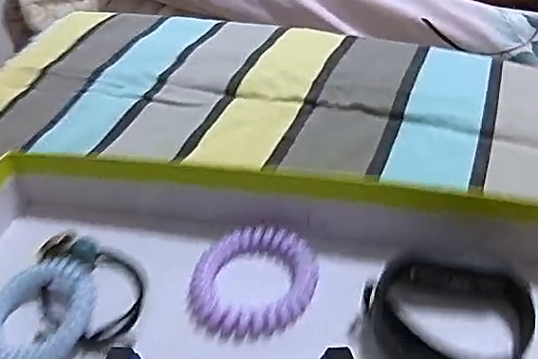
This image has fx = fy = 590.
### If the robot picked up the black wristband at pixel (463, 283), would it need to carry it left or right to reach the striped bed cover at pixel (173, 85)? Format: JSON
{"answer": "left"}

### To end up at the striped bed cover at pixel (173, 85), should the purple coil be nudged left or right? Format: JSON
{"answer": "left"}

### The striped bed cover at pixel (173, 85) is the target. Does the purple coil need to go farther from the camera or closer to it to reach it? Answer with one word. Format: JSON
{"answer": "farther"}

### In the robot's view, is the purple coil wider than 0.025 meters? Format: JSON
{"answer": true}

